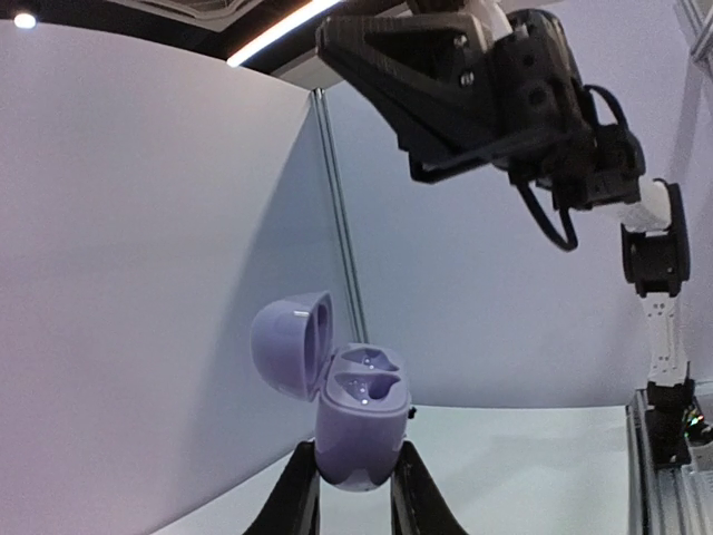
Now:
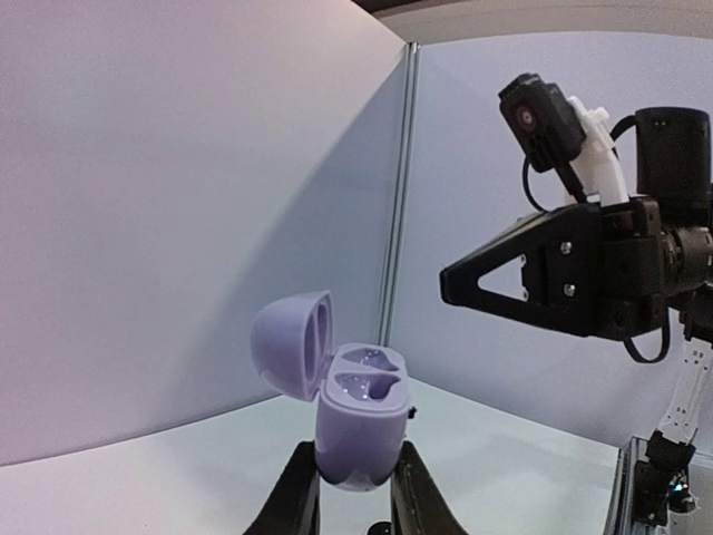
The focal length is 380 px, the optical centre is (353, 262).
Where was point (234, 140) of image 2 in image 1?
[170, 231]
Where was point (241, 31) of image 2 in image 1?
[150, 127]
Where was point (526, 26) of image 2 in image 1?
hidden
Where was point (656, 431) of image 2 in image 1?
[649, 382]
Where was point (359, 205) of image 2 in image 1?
[306, 257]
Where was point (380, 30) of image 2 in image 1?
[282, 87]
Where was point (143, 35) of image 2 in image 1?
[62, 154]
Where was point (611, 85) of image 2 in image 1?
hidden
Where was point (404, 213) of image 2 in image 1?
[353, 252]
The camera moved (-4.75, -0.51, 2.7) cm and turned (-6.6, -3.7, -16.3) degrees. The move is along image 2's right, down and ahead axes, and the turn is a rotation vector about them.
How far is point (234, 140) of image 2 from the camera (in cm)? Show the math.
Match in image 1: (170, 231)
Lens distortion: too large to triangulate
Depth ≈ 63.4 cm
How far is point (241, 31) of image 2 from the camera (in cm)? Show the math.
Match in image 1: (150, 127)
Lens distortion: too large to triangulate
Depth ≈ 58.6 cm
